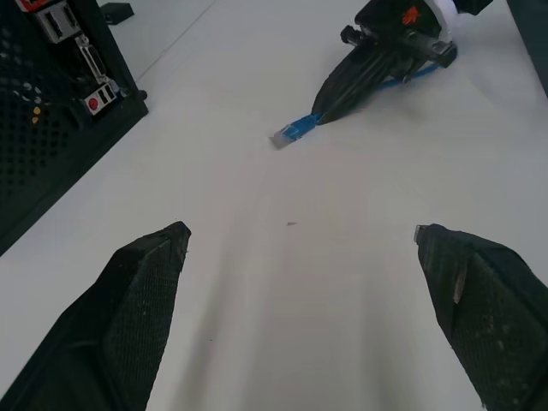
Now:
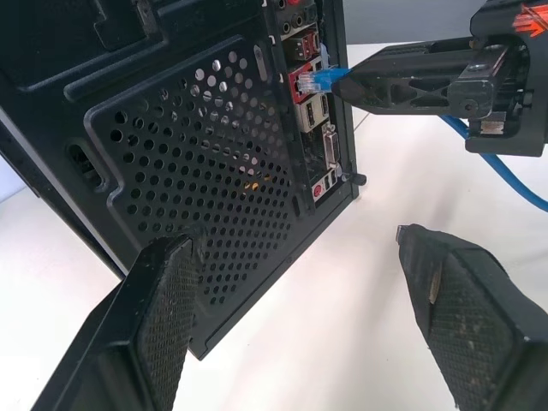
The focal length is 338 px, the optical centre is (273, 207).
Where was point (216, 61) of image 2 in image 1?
out of view
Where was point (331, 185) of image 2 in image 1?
[110, 99]
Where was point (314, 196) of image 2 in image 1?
[91, 109]
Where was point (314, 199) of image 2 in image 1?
[92, 112]
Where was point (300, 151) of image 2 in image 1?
[51, 61]
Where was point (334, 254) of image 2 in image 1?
[123, 160]
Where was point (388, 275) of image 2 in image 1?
[165, 163]
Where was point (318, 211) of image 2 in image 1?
[99, 124]
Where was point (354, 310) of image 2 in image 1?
[134, 194]
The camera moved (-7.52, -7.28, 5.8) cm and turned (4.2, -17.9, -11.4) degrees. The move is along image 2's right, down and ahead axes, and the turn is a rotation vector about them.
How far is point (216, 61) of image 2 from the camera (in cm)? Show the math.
Match in image 1: out of view, so can't triangulate
Estimated depth: about 15.8 cm
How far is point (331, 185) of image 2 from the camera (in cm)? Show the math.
Match in image 1: (110, 99)
Lens distortion: small
With the camera's turn undone = (110, 99) rotated by (-4.2, 17.9, 11.4) degrees = (247, 116)
Disparity in x = 247 - 331 = -84 px
Pixels from centre = 247 - 273 = -26 px
Depth = (focal length * move right - pixels from centre * move ahead) / disparity = (338 * (-7.52) - (-26) * 5.8) / (-84) = (-2541.76 - (-150.8)) / (-84) = -2390.96 / (-84) = 28.5 cm
